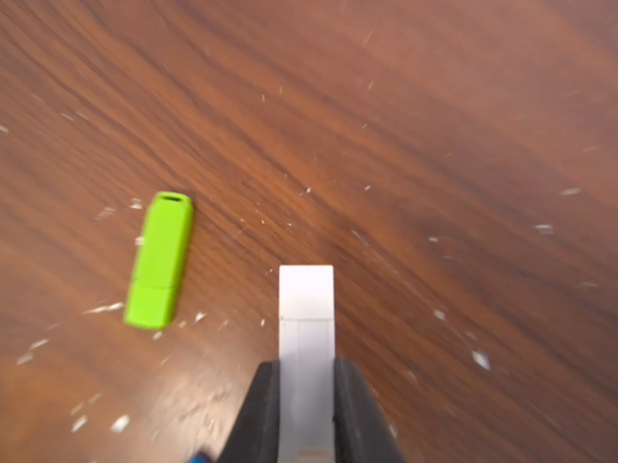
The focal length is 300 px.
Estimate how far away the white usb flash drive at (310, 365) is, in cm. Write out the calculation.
Actual size ≈ 1.5 cm
Edges: (280, 365), (333, 366)
Size in the image = √((333 - 280)² + (366 - 365)²) = 53 px
Depth = focal length · actual size / size in the image = 300 · 1.5 / 53 = 8.5 cm
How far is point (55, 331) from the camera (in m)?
0.138
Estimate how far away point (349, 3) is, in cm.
17.5
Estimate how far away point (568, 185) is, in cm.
15.0
